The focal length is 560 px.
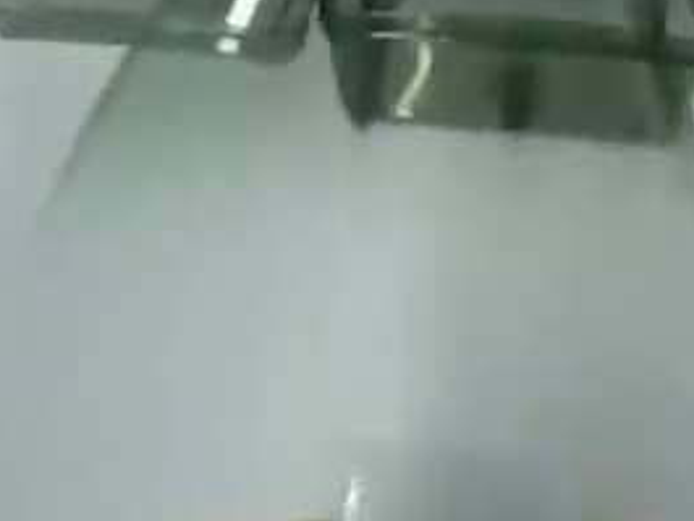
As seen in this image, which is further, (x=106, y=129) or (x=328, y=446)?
(x=106, y=129)

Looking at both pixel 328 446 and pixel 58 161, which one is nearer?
pixel 328 446

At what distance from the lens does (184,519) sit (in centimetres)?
13.2

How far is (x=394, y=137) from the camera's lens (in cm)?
18.2

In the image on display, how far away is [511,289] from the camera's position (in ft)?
0.490

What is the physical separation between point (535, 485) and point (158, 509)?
0.100 m

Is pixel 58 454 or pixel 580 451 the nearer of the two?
pixel 580 451

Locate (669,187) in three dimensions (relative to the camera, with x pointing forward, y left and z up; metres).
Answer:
(0.158, -0.103, 0.025)

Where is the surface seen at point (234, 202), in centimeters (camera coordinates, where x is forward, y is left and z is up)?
(17.9, 3.7, 1.9)

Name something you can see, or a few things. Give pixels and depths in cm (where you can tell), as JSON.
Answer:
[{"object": "white table", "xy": [100, 341], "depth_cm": 16.3}, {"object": "clear grey compartment box", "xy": [519, 11]}]

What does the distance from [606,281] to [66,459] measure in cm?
16.8

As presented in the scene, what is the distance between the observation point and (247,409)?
145mm

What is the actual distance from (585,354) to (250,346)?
0.302 feet

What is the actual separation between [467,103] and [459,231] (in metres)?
0.041

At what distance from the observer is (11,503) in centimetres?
14.1

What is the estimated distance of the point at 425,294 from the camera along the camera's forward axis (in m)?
0.153

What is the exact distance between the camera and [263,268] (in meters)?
0.165

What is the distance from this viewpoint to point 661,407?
12.6 centimetres
